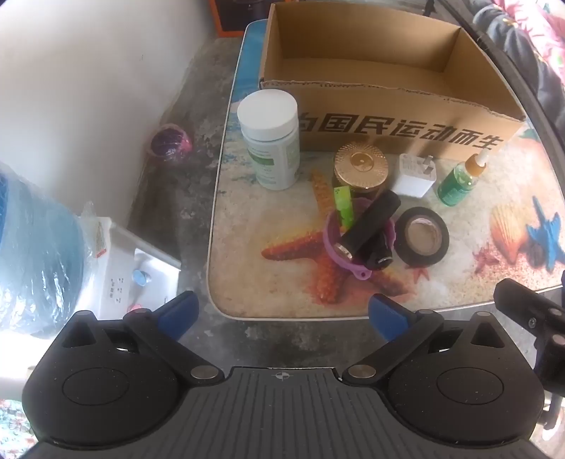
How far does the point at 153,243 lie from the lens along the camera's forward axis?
772mm

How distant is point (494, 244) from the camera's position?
9.62 inches

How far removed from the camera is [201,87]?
3.235 ft

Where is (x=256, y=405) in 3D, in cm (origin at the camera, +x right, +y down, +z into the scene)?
(-0.6, 3.9, 5.0)

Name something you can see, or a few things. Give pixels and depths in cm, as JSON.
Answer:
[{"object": "black cylinder", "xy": [371, 224], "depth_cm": 22.4}, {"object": "white pill bottle", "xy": [270, 141], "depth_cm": 20.6}, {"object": "purple cup", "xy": [331, 252], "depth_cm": 24.3}, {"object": "green clip", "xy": [344, 205], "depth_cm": 23.5}]

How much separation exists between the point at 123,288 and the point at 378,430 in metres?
0.525

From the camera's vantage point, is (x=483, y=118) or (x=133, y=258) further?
(x=133, y=258)

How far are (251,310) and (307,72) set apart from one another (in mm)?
335

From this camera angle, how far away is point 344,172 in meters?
0.240

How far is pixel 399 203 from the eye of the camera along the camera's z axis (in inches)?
8.96

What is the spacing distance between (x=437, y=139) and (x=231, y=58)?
1.136 metres

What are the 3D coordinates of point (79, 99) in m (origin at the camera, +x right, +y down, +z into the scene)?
(-0.539, -0.348, 0.490)

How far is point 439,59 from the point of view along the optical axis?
319 millimetres

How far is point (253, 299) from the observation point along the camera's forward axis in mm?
248

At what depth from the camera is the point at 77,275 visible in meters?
0.315

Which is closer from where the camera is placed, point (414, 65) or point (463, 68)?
point (463, 68)

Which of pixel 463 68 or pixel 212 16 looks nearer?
pixel 463 68

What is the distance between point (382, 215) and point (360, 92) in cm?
11.1
